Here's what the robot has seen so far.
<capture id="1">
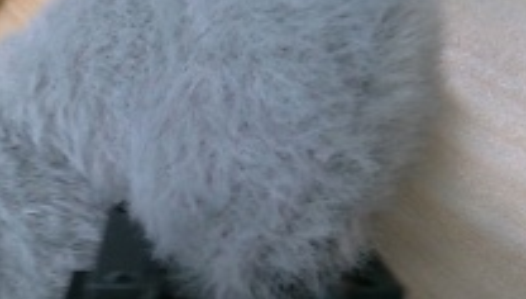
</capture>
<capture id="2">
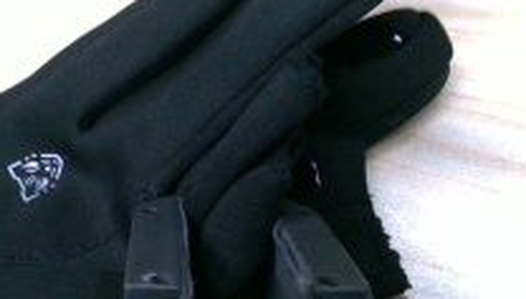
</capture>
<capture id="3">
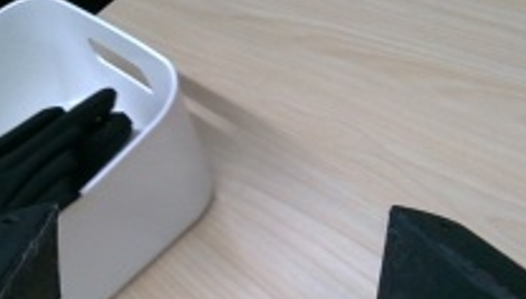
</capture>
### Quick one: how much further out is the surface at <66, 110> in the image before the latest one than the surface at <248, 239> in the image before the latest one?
2.7 centimeters behind.

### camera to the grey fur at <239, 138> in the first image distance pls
Roughly 8.5 centimeters.

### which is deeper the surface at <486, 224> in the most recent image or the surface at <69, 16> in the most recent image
I think the surface at <69, 16> in the most recent image.

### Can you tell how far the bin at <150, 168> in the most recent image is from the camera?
Close to 27.3 centimeters.

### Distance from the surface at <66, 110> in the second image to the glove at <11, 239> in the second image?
I'd say 3.0 centimeters.

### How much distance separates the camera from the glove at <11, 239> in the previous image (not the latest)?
About 10.9 centimeters.

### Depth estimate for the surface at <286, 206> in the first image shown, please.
I'd say 8.0 centimeters.

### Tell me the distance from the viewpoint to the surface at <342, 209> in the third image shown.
I'd estimate 32.4 centimeters.

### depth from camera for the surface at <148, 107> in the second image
Approximately 10.9 centimeters.

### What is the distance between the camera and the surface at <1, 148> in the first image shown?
Looks like 9.7 centimeters.

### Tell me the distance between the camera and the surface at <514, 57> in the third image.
37.2 centimeters, roughly.

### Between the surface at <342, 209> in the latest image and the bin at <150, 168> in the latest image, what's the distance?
11.6 centimeters or so.

